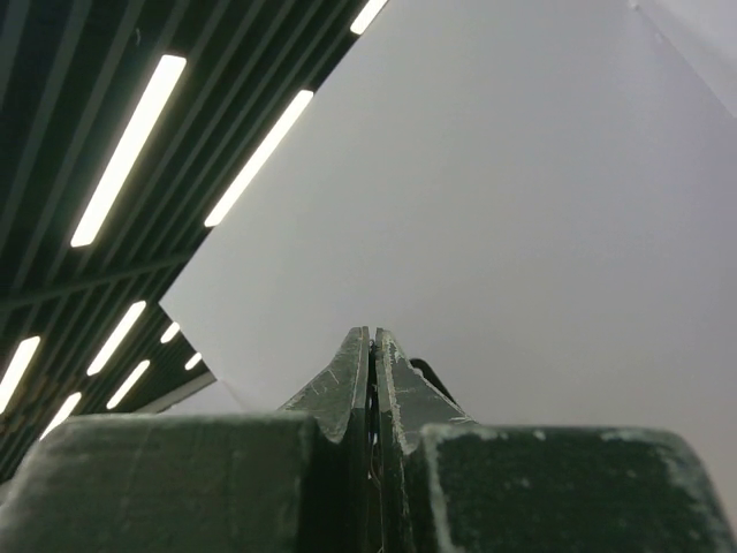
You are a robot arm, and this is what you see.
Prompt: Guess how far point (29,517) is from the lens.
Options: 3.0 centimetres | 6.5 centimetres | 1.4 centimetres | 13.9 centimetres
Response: 3.0 centimetres

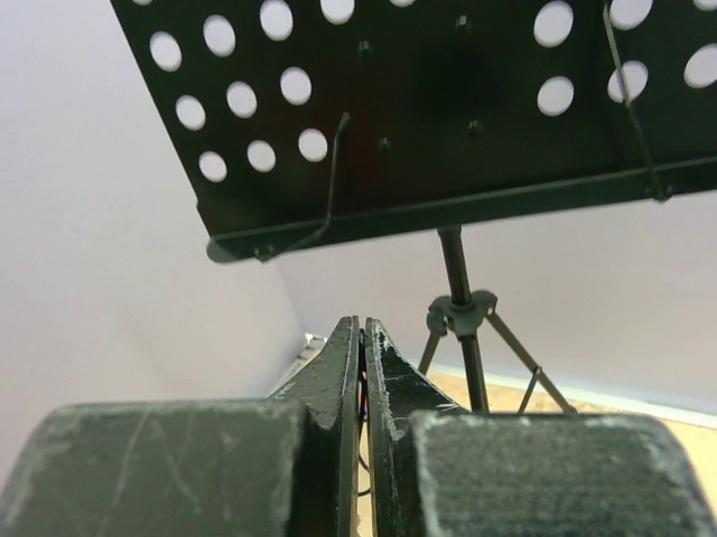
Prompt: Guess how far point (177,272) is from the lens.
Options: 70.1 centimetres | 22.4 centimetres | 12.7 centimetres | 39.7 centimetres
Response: 70.1 centimetres

